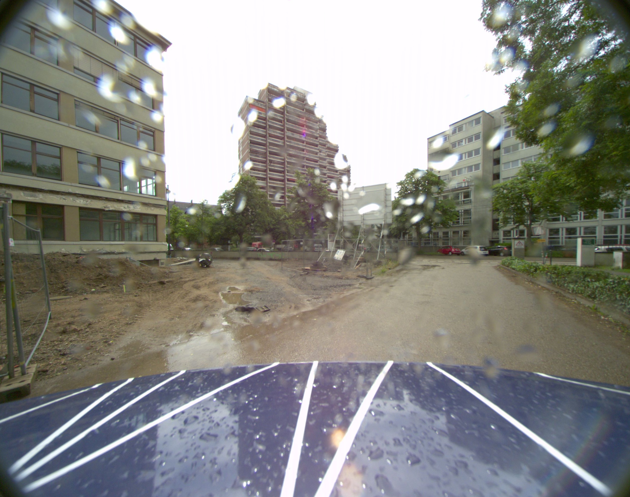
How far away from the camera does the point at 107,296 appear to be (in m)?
7.57

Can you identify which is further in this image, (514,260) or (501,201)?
(501,201)

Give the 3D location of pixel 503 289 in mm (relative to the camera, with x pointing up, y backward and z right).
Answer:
(-1366, -7755, 6548)

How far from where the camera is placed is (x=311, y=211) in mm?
26647

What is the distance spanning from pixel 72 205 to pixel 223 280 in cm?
1442

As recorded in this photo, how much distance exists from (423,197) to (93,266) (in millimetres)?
35572

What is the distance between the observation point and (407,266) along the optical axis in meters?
16.3

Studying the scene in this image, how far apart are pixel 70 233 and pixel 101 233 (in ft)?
5.78

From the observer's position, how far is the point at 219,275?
1322 centimetres

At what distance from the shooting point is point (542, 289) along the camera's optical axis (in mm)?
7456

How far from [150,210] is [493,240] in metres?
54.0

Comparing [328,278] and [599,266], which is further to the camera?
[599,266]

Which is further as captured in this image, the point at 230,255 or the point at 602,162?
the point at 230,255

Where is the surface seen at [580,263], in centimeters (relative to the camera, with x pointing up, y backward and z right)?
(-74, -1350, 1609)

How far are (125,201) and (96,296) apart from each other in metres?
15.3

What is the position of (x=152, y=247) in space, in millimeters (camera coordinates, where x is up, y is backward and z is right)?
(307, -20352, -15087)

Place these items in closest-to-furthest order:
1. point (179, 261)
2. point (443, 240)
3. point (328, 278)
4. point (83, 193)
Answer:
1. point (328, 278)
2. point (83, 193)
3. point (179, 261)
4. point (443, 240)

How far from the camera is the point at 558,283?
22.1 feet

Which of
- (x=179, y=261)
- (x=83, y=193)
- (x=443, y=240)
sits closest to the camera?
(x=83, y=193)

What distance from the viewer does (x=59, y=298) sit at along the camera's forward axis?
23.5ft

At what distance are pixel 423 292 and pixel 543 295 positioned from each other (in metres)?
3.25

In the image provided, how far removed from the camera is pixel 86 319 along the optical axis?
5.36m

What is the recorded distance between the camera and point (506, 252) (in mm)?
29759
